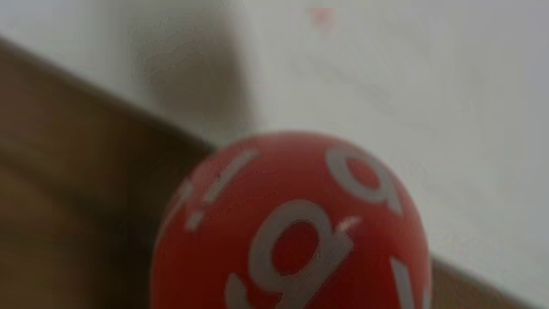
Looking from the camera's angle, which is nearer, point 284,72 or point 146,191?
point 284,72

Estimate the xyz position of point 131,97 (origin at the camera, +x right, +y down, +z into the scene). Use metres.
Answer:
(-0.117, -0.047, 0.313)

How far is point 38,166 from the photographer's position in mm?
269

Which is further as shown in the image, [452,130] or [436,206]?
[436,206]

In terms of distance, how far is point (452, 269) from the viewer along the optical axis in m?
0.41

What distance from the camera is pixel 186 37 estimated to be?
23.9 cm

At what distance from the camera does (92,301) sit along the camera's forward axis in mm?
254

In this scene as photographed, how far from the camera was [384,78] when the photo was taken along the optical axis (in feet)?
0.72

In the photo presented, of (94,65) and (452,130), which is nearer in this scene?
(452,130)

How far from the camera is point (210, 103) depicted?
28.9 cm

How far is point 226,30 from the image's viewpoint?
225 millimetres

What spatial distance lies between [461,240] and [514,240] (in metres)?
0.04

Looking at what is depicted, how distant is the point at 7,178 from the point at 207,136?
14.5 centimetres

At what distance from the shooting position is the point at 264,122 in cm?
28.9

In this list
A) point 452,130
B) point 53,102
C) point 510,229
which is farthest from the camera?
point 510,229

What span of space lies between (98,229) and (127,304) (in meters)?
0.06

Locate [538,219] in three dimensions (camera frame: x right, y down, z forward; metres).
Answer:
(0.207, 0.051, 0.294)

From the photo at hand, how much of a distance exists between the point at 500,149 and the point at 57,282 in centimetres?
29.8

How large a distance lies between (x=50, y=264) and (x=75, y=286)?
0.071 ft

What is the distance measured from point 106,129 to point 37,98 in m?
0.05

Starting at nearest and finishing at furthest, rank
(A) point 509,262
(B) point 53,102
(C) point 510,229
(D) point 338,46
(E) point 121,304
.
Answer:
(D) point 338,46
(E) point 121,304
(B) point 53,102
(C) point 510,229
(A) point 509,262

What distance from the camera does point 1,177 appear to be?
0.26 meters

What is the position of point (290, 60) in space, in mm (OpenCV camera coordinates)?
(10, -57, 230)
